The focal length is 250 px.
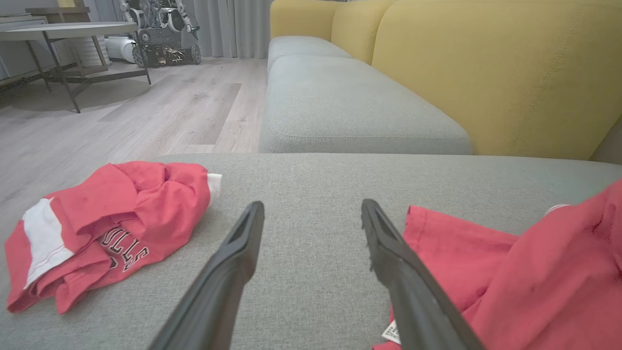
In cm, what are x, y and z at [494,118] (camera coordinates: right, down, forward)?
(48.3, -14.9, 64.9)

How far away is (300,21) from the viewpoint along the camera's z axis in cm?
254.2

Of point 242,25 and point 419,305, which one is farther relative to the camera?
point 242,25

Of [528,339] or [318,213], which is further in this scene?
[318,213]

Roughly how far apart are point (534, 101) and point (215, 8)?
360.9cm

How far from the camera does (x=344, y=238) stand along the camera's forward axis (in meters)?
0.26

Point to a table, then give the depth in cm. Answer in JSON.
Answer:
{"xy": [61, 32], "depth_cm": 132.9}

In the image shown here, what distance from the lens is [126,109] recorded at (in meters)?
1.59

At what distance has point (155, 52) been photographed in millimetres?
2666

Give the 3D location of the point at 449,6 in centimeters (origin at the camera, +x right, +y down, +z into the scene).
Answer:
(48.1, -58.3, 86.3)

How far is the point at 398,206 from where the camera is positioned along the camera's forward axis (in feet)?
1.00

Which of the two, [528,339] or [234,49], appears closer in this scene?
[528,339]

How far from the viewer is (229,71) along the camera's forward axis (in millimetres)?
2684

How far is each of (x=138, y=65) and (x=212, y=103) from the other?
5.236ft

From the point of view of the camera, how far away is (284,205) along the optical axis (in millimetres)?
303

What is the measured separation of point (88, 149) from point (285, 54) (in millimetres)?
1152

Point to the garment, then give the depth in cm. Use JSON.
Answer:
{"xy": [535, 277], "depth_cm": 18.6}

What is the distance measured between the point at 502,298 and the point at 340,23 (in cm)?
250.8

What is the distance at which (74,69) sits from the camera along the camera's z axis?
241.7 cm
